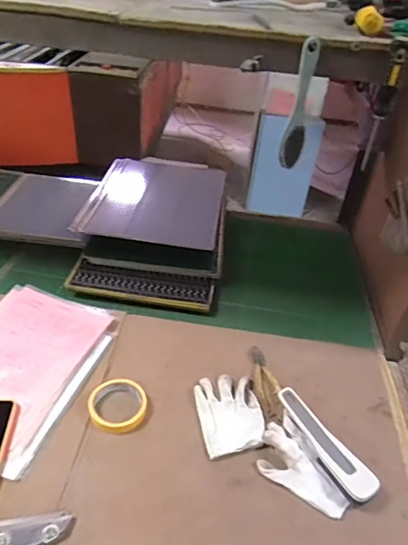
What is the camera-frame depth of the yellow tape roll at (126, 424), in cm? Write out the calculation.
Opposite edges: (87, 406), (147, 406)
True size parallel to the image plane ≈ 10.2 cm
Size in pixels = 147 − 87 = 60 px
Focal length ≈ 430 px
Distance from the camera = focal length × true size ÷ size in pixels = 430 × 10.2 ÷ 60 = 73.1 cm
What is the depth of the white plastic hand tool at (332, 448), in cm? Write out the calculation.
Opposite edges: (278, 395), (374, 495)
True size parallel to the image plane ≈ 22.2 cm
Size in pixels = √((374 − 278)² + (495 − 395)²) = 139 px
Distance from the camera = focal length × true size ÷ size in pixels = 430 × 22.2 ÷ 139 = 68.7 cm
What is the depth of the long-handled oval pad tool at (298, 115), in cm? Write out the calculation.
Opposite edges: (315, 37), (286, 169)
True size parallel to the image plane ≈ 18.6 cm
Size in pixels = √((315 − 286)² + (169 − 37)²) = 135 px
Distance from the camera = focal length × true size ÷ size in pixels = 430 × 18.6 ÷ 135 = 59.2 cm
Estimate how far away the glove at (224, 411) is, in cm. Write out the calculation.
Opposite edges: (220, 375), (239, 452)
True size parallel to the image plane ≈ 13.5 cm
Size in pixels = √((239 − 220)² + (452 − 375)²) = 79 px
Distance from the camera = focal length × true size ÷ size in pixels = 430 × 13.5 ÷ 79 = 73.5 cm
